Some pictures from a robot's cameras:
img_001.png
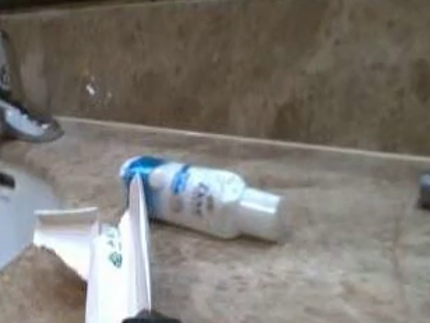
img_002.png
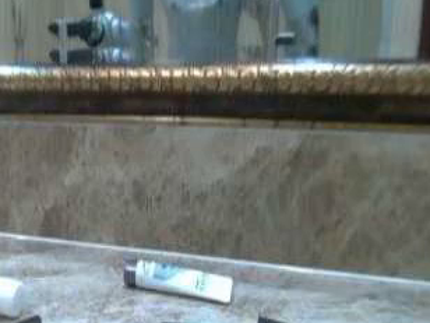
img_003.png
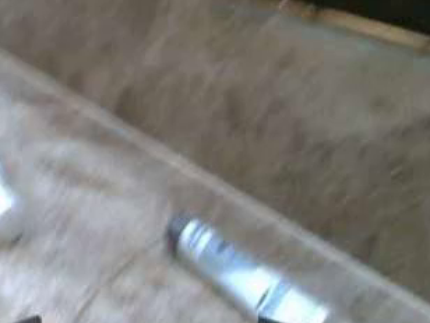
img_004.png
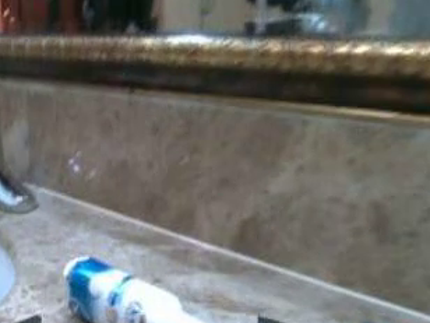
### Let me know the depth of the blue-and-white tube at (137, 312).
348mm

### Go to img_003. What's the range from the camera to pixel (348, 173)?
339mm

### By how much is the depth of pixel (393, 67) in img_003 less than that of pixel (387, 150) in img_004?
116mm

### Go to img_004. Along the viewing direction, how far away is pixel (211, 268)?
486mm

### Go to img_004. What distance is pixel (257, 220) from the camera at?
495mm

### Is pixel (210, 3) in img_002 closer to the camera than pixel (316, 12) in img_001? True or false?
False

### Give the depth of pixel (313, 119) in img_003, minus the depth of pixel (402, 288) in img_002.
-158mm

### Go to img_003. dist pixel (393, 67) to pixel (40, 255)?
256mm

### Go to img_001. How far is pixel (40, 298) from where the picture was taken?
312mm

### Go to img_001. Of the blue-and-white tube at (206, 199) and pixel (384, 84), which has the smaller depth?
The blue-and-white tube at (206, 199)

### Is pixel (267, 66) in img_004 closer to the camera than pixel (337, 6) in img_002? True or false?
True

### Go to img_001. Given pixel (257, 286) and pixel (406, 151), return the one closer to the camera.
Pixel (257, 286)

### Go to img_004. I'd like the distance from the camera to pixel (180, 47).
518mm

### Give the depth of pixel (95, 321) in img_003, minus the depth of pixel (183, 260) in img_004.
-219mm

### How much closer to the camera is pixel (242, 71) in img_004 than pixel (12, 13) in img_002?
1668mm

